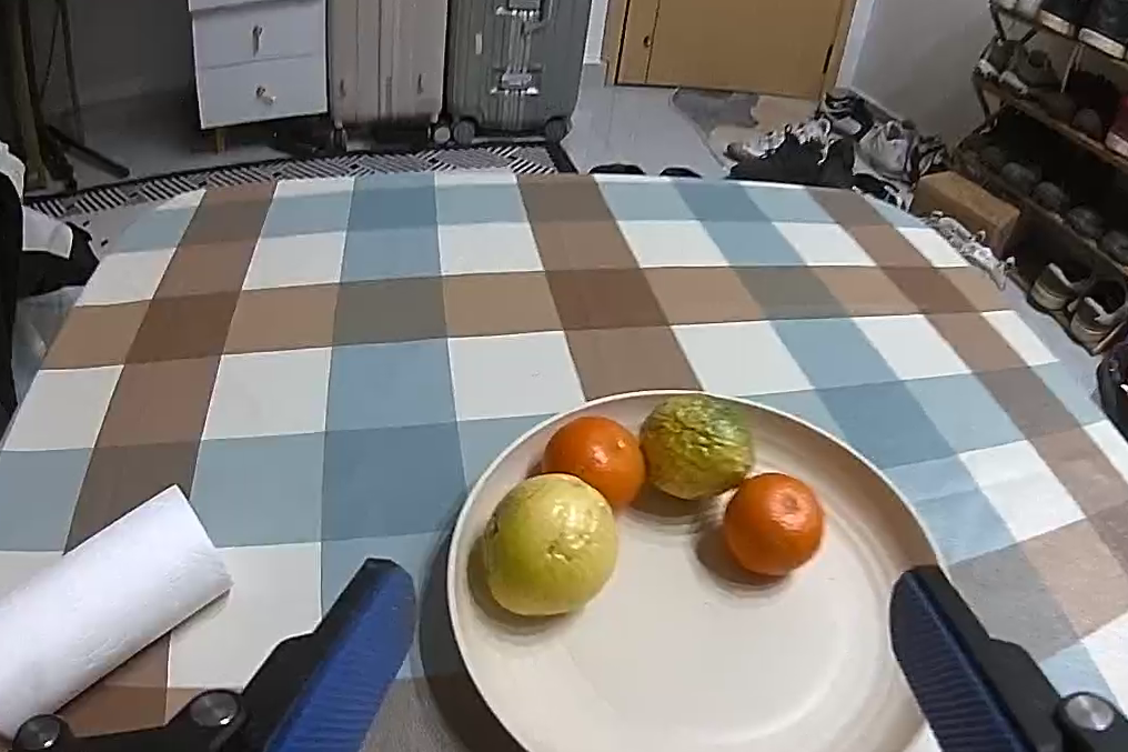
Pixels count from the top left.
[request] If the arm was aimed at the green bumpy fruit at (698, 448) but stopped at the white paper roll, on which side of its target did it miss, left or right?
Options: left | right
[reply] left
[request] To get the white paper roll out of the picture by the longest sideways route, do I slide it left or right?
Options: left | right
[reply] right
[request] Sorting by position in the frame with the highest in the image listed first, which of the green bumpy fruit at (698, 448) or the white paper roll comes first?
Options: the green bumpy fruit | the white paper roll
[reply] the green bumpy fruit
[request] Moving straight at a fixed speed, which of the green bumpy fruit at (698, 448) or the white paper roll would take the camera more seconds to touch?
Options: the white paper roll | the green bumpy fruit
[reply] the green bumpy fruit
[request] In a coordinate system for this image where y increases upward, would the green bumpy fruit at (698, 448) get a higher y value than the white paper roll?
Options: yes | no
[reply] yes
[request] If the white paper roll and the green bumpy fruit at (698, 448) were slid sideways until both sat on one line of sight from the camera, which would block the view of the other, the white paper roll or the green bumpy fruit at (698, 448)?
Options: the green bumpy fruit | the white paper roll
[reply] the white paper roll
